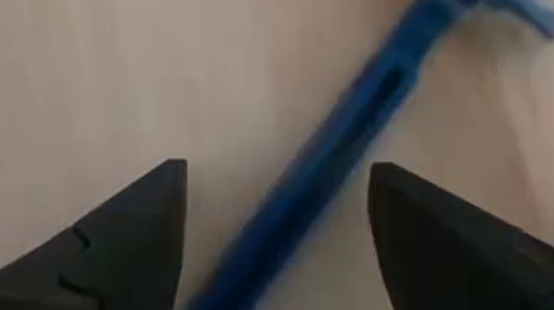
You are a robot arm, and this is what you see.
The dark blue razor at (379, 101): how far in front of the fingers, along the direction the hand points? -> 2.1 centimeters forward.
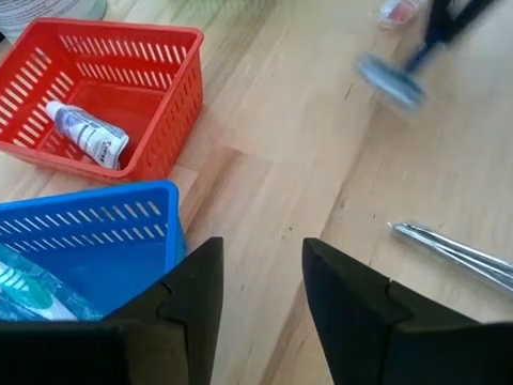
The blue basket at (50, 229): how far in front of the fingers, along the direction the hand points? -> 8.7 centimeters forward.
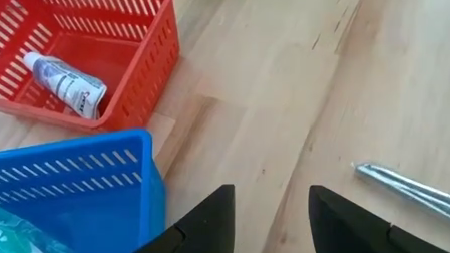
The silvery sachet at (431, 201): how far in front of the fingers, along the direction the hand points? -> 5.9 centimeters forward.
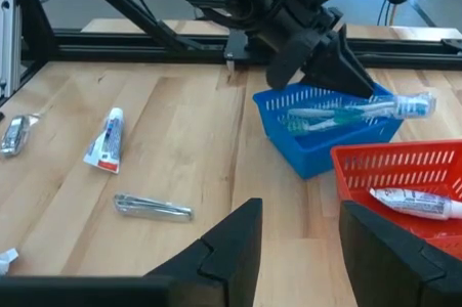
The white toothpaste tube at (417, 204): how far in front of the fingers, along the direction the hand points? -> 18.7 centimeters forward.
